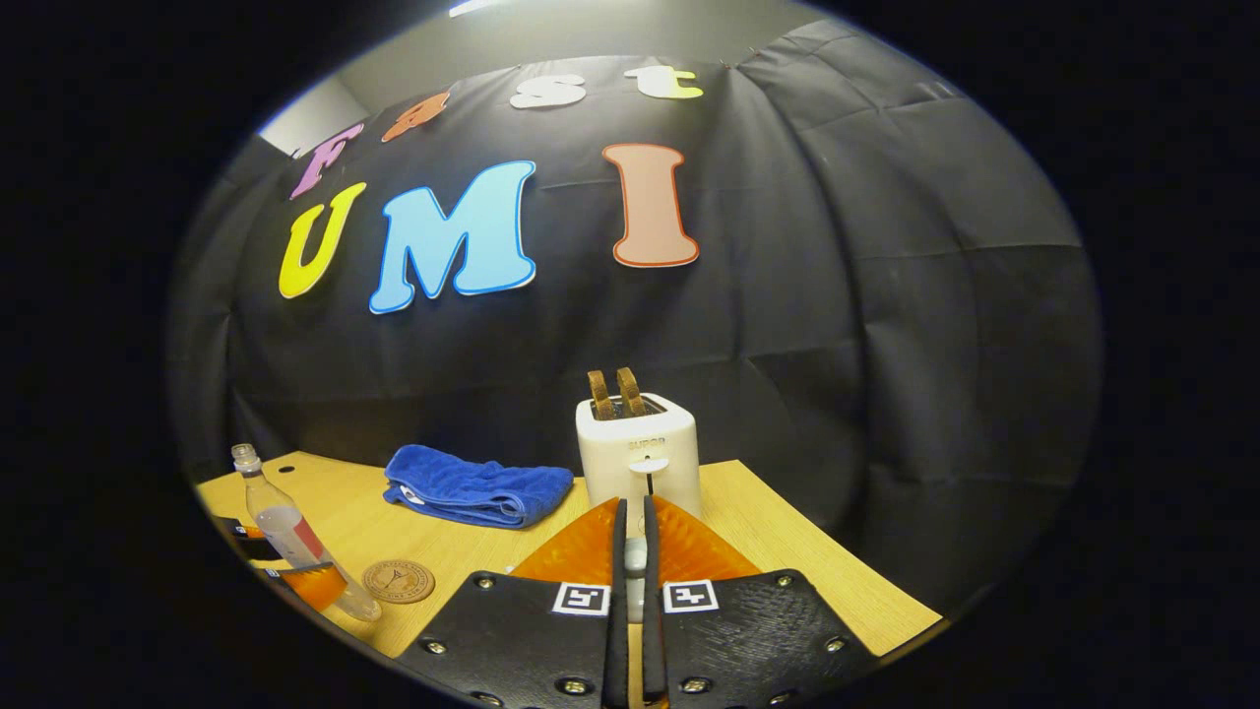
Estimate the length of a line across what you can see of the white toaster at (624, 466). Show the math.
True size ≈ 11.6 cm
Edges: (582, 471), (697, 458)
Size in the image = sqrt((697 - 582)^2 + (471 - 458)^2) = 116 px
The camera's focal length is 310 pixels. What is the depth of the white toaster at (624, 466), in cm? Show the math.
Distance = focal length * true size / size in the image = 310 * 11.6 / 116 = 31.0 cm
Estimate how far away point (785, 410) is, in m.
0.514
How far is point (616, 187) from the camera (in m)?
0.510
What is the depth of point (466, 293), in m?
0.473
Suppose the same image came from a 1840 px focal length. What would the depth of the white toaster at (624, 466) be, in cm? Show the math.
Distance = focal length * true size / size in the image = 1840 * 11.6 / 116 = 184.0 cm
